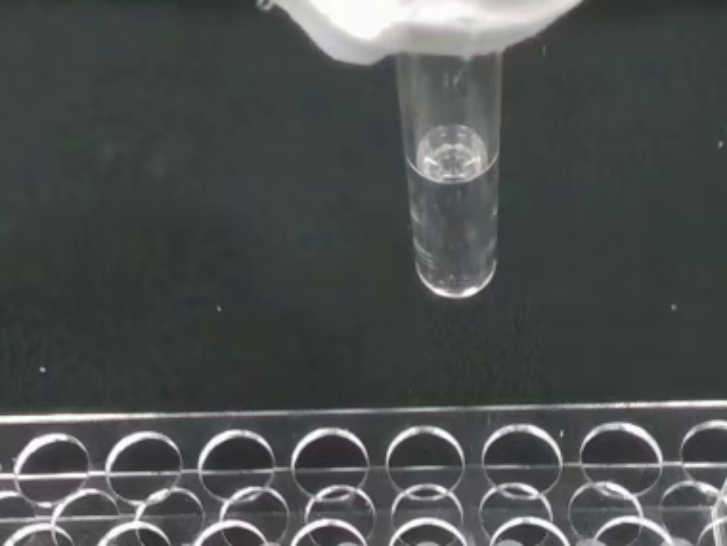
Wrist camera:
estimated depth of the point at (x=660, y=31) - 46.5 cm.
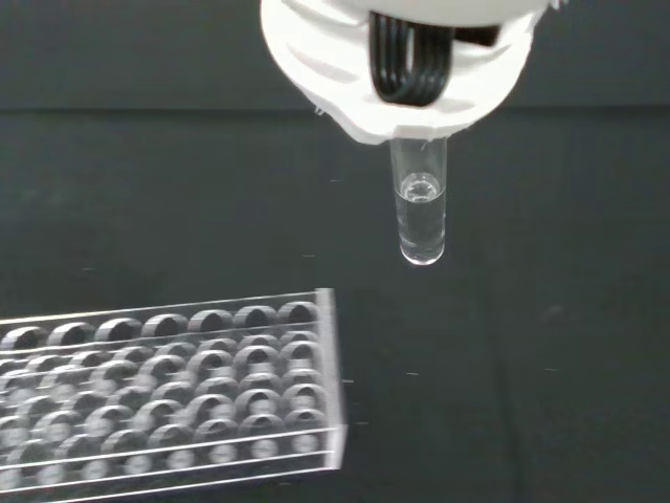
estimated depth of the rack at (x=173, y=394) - 38.7 cm.
